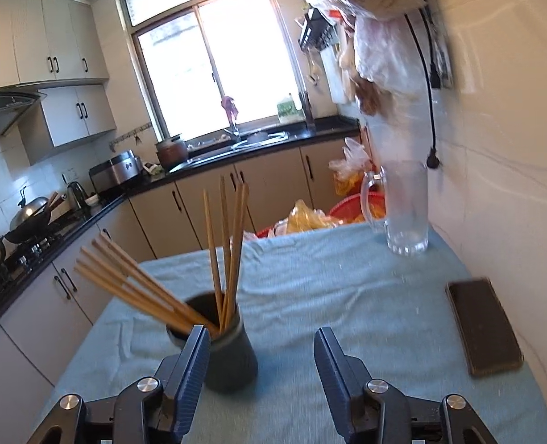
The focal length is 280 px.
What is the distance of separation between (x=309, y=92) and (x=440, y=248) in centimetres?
161.5

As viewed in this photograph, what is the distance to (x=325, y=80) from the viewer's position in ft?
5.50

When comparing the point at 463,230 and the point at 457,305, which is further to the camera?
the point at 463,230

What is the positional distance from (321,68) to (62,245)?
5.920 ft

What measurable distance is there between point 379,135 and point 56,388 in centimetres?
129.4

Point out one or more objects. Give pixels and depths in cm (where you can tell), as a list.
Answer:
- dark phone (484, 325): 25.0 cm
- clear glass mug (406, 209)

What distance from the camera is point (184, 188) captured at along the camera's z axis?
1.54 m

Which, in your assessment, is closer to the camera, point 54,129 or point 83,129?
point 54,129

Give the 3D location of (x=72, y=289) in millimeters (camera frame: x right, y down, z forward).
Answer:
(-911, 273, 966)

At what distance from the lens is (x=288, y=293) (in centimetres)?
42.4

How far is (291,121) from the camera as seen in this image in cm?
190.1

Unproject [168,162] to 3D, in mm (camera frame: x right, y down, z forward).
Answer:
(-732, -436, 1814)

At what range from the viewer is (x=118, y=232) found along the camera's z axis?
4.641ft

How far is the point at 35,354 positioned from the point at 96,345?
0.69 meters

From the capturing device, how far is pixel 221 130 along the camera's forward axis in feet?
6.63

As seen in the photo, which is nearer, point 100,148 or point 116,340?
point 116,340

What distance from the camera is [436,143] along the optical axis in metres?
0.59

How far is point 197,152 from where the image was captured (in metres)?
1.97
